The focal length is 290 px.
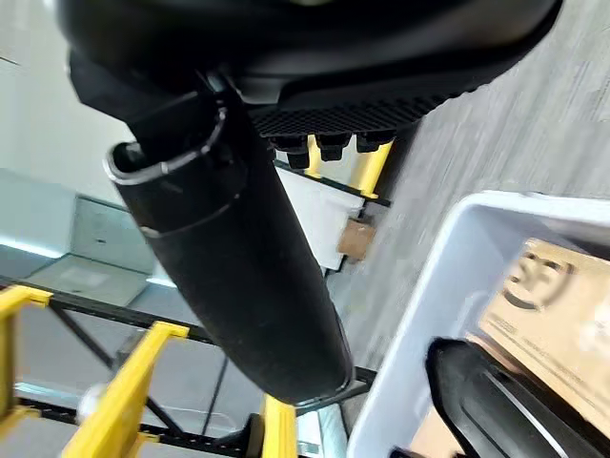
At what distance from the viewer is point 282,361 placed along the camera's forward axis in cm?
8.1

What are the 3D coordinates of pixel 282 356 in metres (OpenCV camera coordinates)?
(-0.006, 0.033, 0.080)

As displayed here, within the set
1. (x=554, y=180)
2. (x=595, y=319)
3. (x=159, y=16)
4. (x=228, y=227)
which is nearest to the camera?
(x=159, y=16)

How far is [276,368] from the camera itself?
83mm

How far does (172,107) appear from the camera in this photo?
51mm

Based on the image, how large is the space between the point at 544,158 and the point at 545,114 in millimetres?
160

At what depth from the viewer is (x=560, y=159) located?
2.629 feet

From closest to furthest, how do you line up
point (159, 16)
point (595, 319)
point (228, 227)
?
point (159, 16) < point (228, 227) < point (595, 319)

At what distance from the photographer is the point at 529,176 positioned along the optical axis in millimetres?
892

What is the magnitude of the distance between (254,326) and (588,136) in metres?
1.05

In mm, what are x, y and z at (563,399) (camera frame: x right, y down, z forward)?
(273, 169, 296)

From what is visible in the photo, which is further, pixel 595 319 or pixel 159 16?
pixel 595 319

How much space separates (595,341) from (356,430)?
389 millimetres

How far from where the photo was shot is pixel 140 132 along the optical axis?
54 mm

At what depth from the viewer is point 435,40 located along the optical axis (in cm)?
4.6

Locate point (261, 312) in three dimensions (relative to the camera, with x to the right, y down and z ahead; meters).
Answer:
(-0.010, 0.019, 0.072)

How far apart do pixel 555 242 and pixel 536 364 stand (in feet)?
0.52

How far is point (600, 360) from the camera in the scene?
270 mm

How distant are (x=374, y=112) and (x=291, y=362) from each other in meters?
0.07

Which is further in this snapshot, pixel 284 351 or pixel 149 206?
pixel 284 351

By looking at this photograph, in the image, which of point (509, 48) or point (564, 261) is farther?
point (564, 261)

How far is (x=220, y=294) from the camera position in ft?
0.22

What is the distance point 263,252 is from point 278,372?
0.130ft
